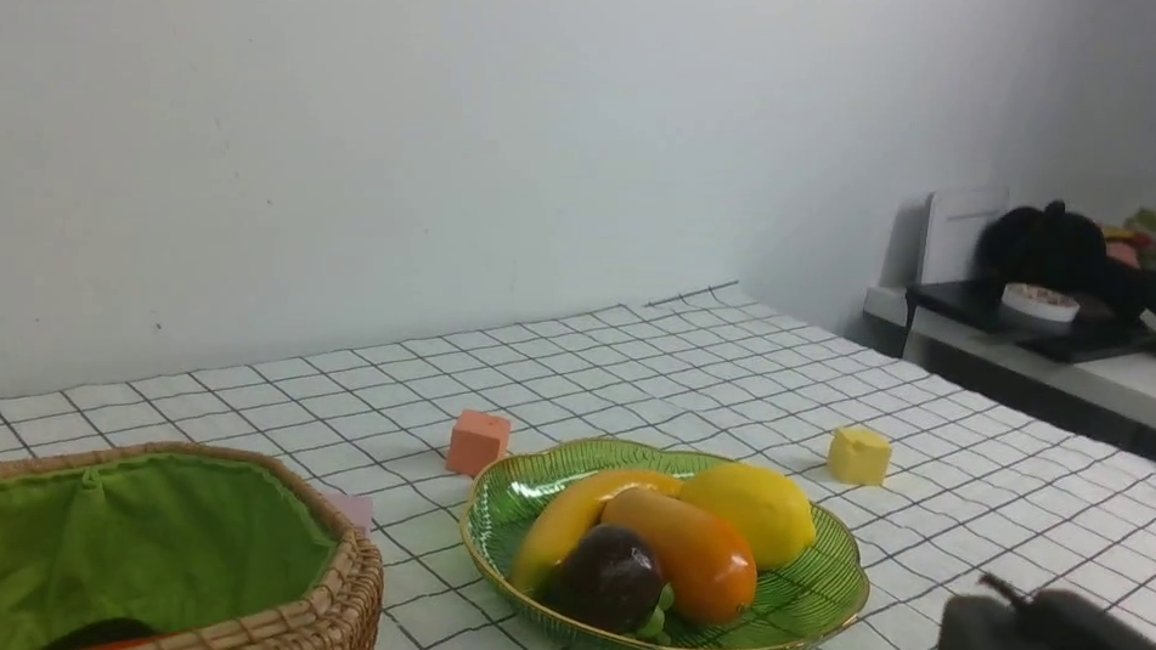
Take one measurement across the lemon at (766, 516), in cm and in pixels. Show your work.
True size ≈ 7.9 cm
Edge pixels: (711, 466), (803, 549)
Apparent size = sqrt((803 - 711)^2 + (549 - 466)^2) = 124 px
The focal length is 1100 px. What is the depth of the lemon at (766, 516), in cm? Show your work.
Distance from the camera = focal length * true size / apparent size = 1100 * 7.9 / 124 = 70.1 cm
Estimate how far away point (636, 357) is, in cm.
111.4
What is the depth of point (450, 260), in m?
1.060
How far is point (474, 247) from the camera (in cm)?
107.5
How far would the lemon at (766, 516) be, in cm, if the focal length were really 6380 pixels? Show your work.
Distance from the camera = focal length * true size / apparent size = 6380 * 7.9 / 124 = 406.5 cm
